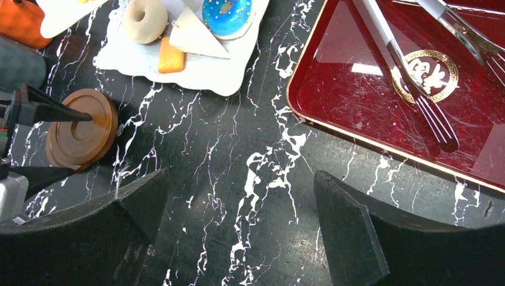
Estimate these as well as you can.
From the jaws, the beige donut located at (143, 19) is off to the left as seen in the photo.
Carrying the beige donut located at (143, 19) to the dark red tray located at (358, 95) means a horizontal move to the right in the frame.
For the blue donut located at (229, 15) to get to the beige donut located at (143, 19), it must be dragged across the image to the left.
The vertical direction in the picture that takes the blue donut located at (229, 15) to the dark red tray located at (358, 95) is down.
